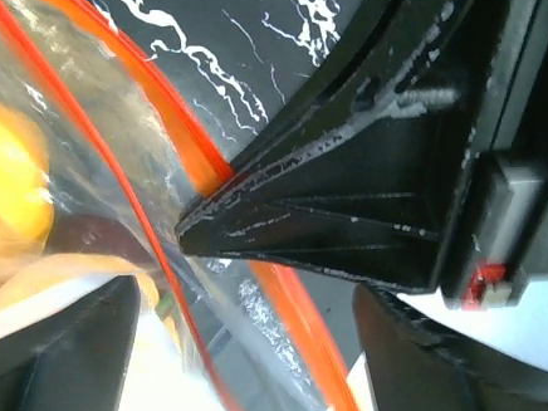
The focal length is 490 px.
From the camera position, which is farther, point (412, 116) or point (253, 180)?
point (253, 180)

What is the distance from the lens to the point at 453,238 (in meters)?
0.128

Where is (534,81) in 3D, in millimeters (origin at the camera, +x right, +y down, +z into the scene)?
(51, -25, 100)

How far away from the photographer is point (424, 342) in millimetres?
98

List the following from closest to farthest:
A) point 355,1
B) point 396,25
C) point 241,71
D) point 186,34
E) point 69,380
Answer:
point 69,380 → point 396,25 → point 186,34 → point 241,71 → point 355,1

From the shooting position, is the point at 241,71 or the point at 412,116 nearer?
the point at 412,116

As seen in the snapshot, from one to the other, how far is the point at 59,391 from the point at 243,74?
356mm

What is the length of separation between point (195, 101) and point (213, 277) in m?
0.137

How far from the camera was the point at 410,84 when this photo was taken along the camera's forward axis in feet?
0.351

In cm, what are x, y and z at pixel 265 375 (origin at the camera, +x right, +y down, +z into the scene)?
(-0.7, 13.9, 39.5)

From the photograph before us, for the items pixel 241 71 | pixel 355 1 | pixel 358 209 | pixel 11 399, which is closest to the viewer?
pixel 11 399

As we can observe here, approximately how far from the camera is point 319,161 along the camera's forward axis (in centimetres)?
12.5

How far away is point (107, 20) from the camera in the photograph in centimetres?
34.8

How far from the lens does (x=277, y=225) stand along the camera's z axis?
0.461ft

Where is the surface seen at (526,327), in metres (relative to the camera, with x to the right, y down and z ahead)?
(0.321, 0.156, 0.630)

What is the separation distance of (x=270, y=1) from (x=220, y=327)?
28.2cm

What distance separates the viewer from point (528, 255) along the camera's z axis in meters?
0.122

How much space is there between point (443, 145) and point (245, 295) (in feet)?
0.958

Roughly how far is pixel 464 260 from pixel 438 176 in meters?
0.023

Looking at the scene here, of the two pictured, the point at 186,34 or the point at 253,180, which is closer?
the point at 253,180

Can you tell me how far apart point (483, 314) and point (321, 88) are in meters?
0.526

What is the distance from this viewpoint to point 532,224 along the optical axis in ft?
0.387

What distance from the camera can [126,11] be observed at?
1.171 ft
